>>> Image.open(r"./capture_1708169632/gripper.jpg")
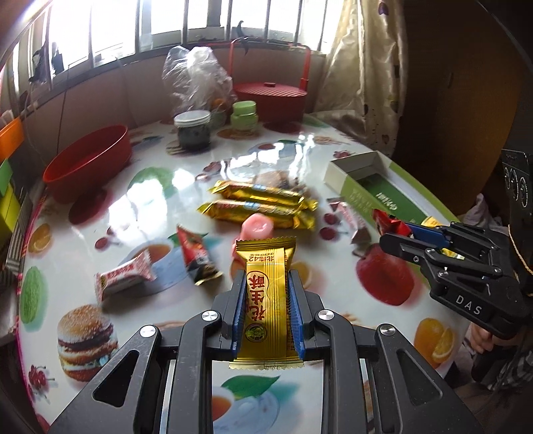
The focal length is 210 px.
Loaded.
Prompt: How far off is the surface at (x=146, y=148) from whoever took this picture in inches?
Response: 14.1 inches

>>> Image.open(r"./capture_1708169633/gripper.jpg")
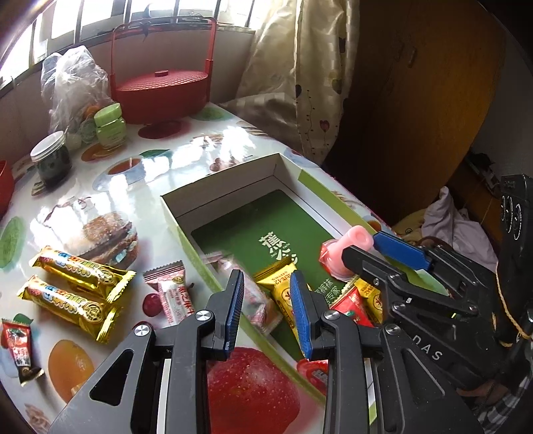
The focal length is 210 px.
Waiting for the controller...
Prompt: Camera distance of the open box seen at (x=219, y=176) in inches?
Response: 7.7 inches

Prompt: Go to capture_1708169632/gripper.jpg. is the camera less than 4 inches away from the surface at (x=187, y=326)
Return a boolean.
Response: True

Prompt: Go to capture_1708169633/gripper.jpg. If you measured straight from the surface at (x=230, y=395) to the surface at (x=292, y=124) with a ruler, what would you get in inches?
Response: 25.3 inches

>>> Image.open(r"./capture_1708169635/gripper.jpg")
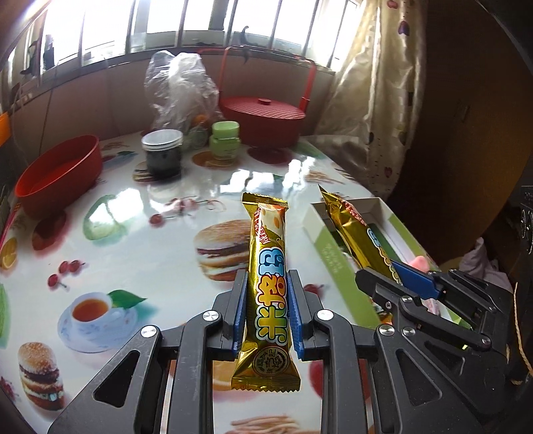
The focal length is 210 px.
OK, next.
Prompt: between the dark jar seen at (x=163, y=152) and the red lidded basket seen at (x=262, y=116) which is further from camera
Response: The red lidded basket

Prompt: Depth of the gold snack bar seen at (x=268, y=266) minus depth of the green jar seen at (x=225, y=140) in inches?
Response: -9.1 inches

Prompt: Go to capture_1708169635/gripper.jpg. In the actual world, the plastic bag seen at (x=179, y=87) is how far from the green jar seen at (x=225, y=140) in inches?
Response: 5.8 inches

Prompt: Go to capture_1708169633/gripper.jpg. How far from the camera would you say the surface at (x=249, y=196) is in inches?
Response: 8.9 inches

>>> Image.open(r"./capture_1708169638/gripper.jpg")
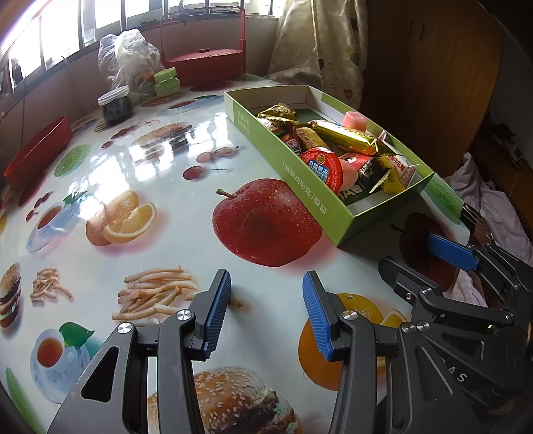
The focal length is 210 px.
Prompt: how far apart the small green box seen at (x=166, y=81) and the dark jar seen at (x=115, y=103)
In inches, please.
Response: 4.5 inches

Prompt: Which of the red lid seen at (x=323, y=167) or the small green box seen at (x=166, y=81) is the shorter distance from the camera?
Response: The red lid

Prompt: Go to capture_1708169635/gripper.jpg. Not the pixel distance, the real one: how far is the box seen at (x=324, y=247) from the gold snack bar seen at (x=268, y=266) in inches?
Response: 5.5 inches

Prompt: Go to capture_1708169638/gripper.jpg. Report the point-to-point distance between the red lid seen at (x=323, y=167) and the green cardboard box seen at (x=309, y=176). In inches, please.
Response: 0.6 inches

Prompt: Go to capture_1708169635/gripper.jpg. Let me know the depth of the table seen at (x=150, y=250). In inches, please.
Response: 8.2 inches

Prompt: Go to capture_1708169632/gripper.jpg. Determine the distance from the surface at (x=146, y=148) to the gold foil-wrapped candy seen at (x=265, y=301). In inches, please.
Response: 16.1 inches

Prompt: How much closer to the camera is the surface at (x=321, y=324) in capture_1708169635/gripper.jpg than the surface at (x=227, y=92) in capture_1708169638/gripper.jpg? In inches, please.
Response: 6.5 inches

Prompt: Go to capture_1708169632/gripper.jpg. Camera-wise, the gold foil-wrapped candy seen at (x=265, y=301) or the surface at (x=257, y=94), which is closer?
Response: The gold foil-wrapped candy seen at (x=265, y=301)

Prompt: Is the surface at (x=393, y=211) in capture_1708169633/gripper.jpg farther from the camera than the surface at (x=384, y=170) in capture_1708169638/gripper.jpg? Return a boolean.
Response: True

